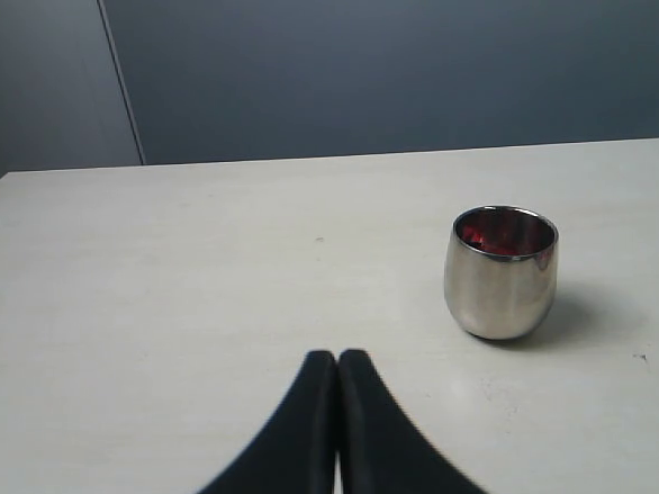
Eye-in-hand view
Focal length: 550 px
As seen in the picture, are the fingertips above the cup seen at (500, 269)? No.
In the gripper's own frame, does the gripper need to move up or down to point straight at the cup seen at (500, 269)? Down.
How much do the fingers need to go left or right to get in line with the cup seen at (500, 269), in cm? Right 11.3 cm.
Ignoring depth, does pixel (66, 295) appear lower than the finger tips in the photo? No.
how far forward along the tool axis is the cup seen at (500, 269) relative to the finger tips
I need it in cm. 24.0 cm.
